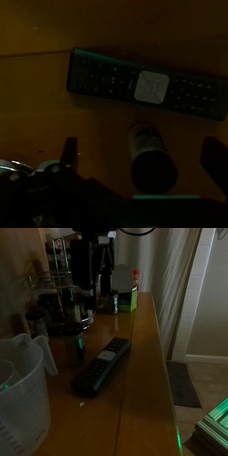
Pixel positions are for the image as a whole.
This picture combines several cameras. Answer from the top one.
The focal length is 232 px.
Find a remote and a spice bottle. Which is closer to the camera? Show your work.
Remote: pixel (152, 85), depth ≈ 26.3 cm
Spice bottle: pixel (152, 158), depth ≈ 22.3 cm
Depths: 22.3 < 26.3
Closer to the camera: spice bottle
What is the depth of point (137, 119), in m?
0.30
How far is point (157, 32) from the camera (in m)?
0.27
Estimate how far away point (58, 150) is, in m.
0.33
